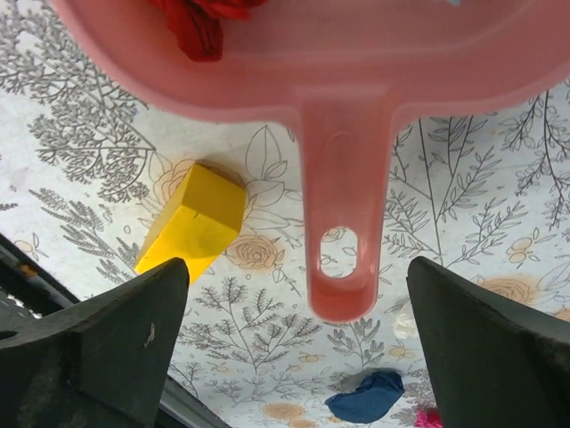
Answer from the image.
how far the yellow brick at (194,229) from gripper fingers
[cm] 4.2
